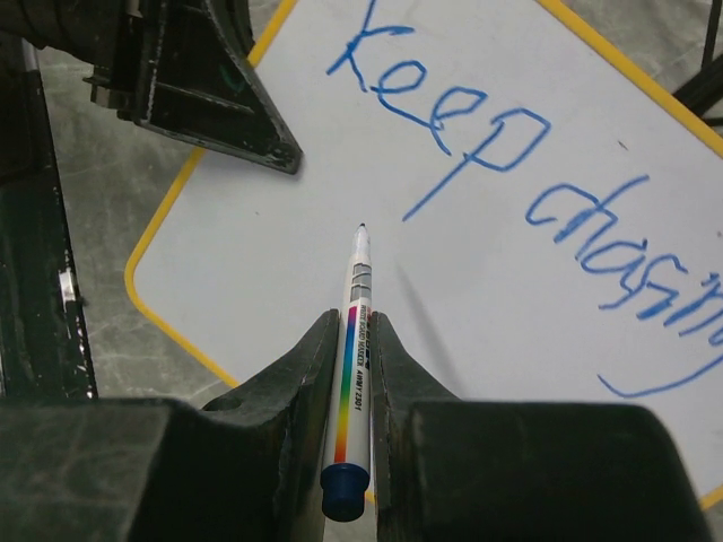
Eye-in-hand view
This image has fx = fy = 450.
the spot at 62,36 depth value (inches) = 9.0
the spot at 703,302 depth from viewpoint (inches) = 8.1
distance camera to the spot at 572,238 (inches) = 8.3
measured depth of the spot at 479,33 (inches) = 7.7
